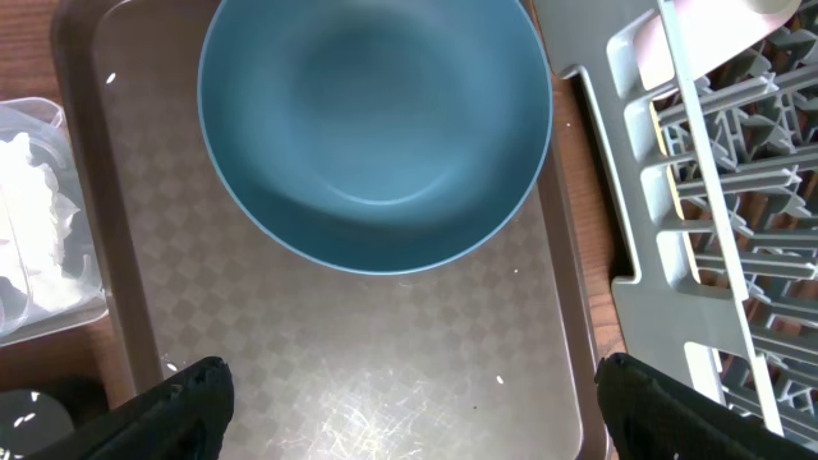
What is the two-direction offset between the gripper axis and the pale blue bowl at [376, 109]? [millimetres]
Go 24mm left and 22mm up.

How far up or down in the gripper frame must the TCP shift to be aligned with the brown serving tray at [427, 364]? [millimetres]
Go 138mm down.

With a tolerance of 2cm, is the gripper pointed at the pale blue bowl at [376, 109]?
no

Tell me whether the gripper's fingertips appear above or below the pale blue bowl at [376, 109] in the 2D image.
In the 2D image, the gripper's fingertips are below the pale blue bowl at [376, 109].

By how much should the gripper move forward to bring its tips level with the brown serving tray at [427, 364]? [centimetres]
14.7cm ahead.

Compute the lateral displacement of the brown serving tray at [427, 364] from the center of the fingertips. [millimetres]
That's 11mm right.

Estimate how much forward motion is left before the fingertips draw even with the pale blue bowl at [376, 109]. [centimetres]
21.9cm.

